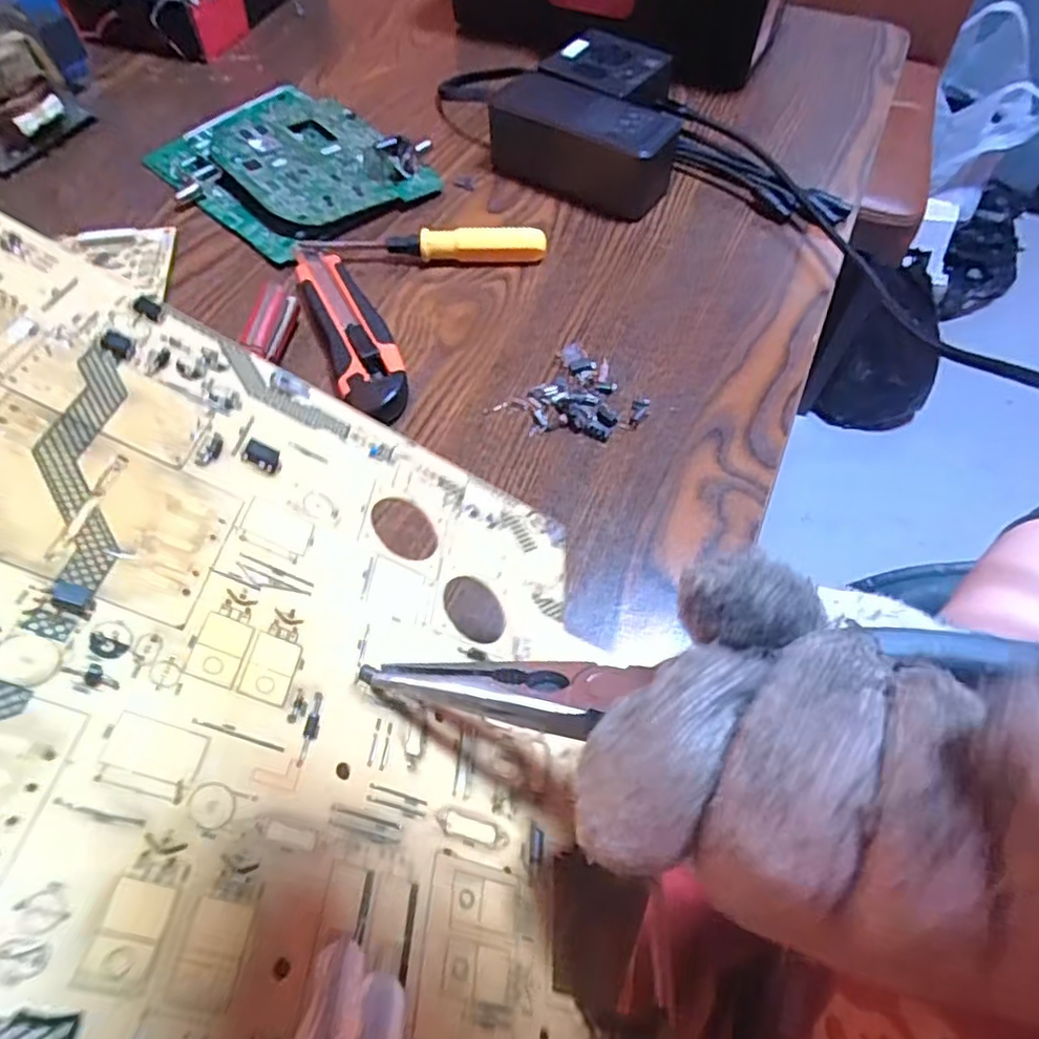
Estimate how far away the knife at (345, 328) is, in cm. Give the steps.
Edge pixels: (322, 252), (387, 425)
Physical span across the line of sight ≈ 11.4 cm
Span in pixels = √((387 − 322)² + (425 − 252)²) = 185 px
Focal length ≈ 690 px
Depth = focal length × physical span ÷ span in pixels = 690 × 11.4 ÷ 185 = 42.5 cm
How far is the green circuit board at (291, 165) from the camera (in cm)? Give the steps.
Edge pixels: (144, 160), (440, 191)
Physical span across the line of sight ≈ 22.3 cm
Span in pixels = √((440 − 144)² + (191 − 160)²) = 298 px
Depth = focal length × physical span ÷ span in pixels = 690 × 22.3 ÷ 298 = 51.6 cm
